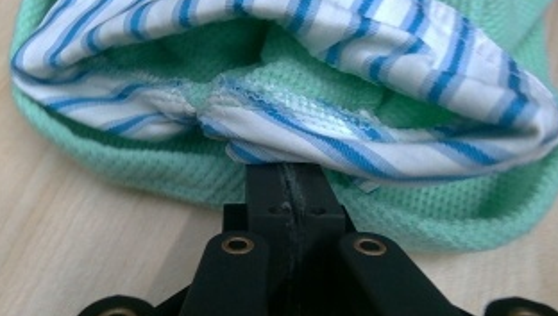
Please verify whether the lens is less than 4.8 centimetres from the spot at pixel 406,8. no
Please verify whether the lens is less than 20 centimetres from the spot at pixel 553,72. yes
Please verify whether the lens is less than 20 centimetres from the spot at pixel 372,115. yes
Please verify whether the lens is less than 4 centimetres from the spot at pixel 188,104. no
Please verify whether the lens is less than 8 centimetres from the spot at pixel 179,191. no
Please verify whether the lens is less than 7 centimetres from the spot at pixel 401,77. no
